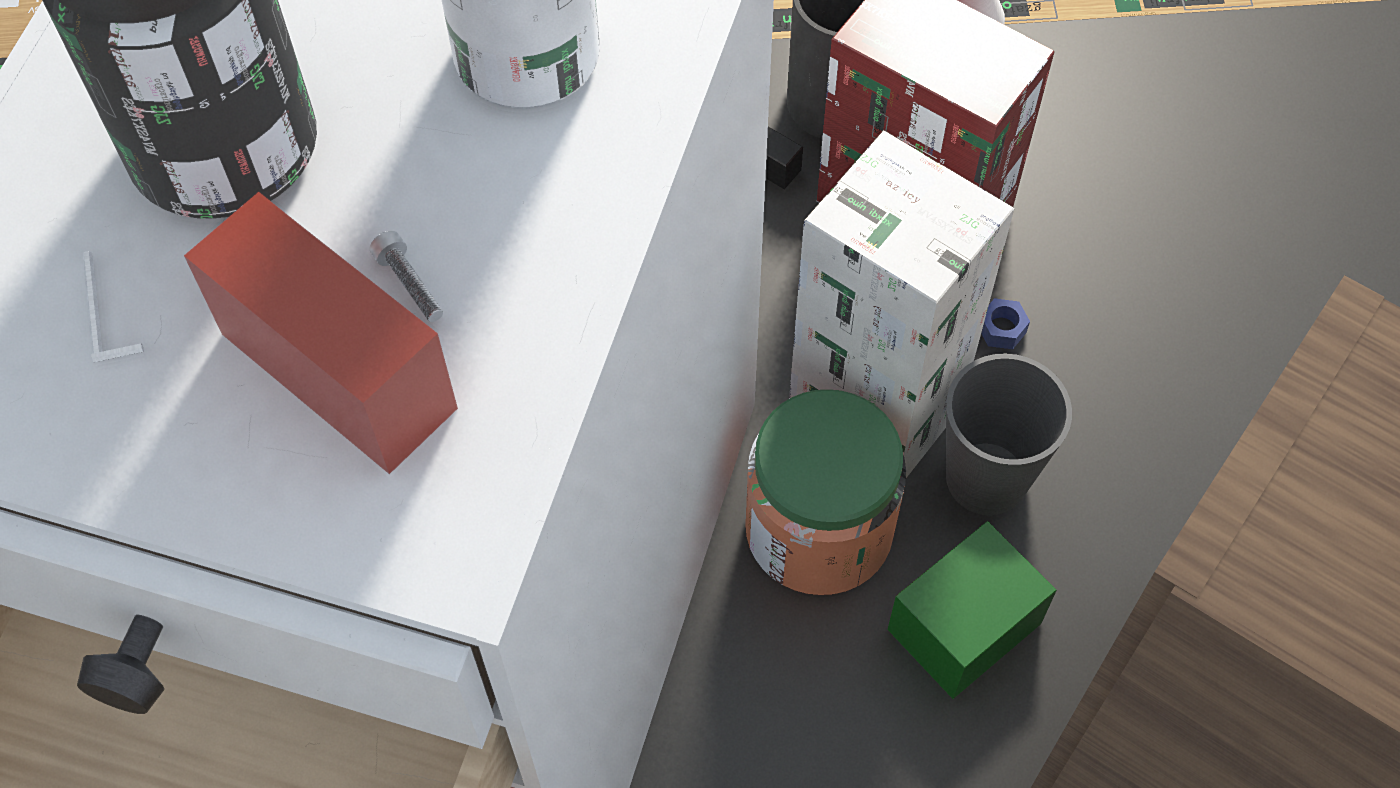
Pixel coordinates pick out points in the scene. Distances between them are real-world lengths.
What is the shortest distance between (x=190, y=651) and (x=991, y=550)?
472mm

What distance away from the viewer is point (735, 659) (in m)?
0.97

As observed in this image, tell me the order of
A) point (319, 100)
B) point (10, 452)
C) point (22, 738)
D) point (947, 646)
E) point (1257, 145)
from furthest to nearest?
point (1257, 145), point (947, 646), point (22, 738), point (319, 100), point (10, 452)

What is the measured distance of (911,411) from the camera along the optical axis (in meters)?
0.93

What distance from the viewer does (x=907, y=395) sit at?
922 mm

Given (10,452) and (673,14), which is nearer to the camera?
(10,452)

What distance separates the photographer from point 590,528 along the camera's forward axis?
638 mm

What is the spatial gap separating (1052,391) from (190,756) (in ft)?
1.62

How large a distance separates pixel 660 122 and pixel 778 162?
1.544 ft

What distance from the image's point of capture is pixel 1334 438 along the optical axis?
2.240 feet

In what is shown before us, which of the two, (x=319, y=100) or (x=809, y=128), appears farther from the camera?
(x=809, y=128)

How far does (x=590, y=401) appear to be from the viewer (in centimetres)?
58.0

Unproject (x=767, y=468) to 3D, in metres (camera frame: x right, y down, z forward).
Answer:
(0.035, 0.038, 0.916)

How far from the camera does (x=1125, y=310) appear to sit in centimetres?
107.5

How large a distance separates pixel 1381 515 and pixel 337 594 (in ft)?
1.27

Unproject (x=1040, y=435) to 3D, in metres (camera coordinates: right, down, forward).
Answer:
(0.189, 0.023, 0.987)

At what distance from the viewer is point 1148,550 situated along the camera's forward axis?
1.00 m
